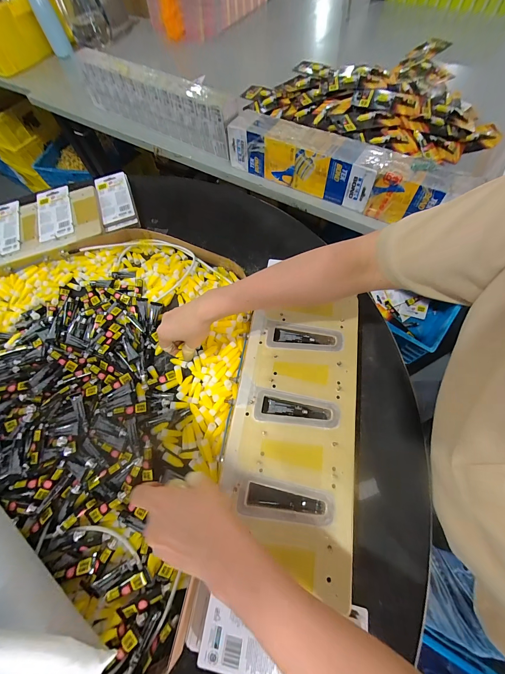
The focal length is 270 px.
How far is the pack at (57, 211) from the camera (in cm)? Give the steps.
Edges: (57, 188), (56, 240)
Physical span ~ 11.5 cm
Span in the image = sqrt((57 - 56)**2 + (240 - 188)**2) = 52 px
Depth = focal length * physical span / span in the image = 270 * 11.5 / 52 = 59.7 cm
